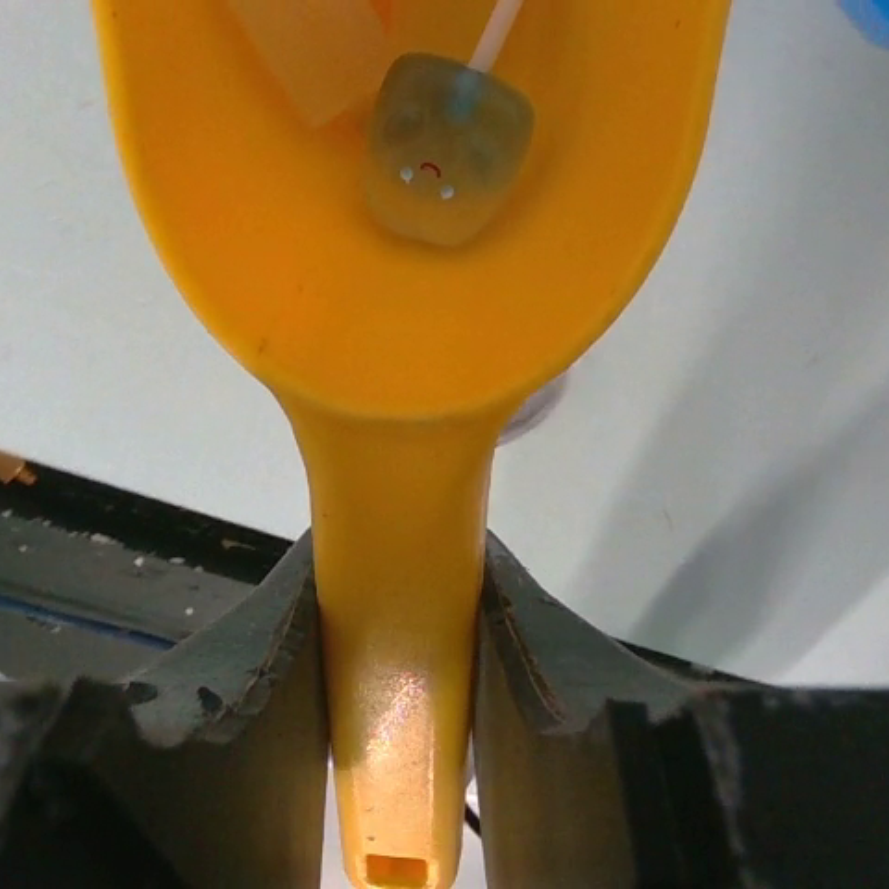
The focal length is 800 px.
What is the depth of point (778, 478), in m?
0.35
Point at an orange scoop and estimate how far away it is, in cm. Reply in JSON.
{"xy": [408, 278], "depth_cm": 9.7}
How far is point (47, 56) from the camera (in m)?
0.26
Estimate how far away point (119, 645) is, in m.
0.41
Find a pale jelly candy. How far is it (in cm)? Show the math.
Position in the image: (449, 147)
Edge pixels: (417, 241), (469, 66)
Size in the image = √((469 - 417)² + (241 - 66)²) = 183 px
True size ≈ 2.0 cm
Distance from the camera = focal length · true size / size in the image = 800 · 2.0 / 183 = 8.7 cm
